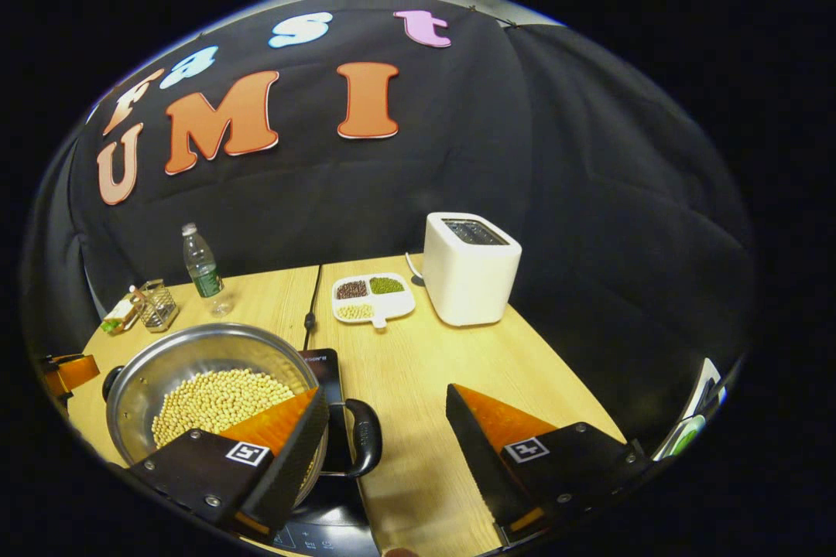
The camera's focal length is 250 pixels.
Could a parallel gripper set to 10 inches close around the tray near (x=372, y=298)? Yep
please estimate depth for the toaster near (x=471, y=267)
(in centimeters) Approximately 34.1 centimeters
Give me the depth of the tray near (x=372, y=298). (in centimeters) Approximately 47.5 centimeters
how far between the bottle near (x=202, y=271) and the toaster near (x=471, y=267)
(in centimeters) Approximately 49.6 centimeters
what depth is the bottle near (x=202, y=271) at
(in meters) Approximately 0.402 meters
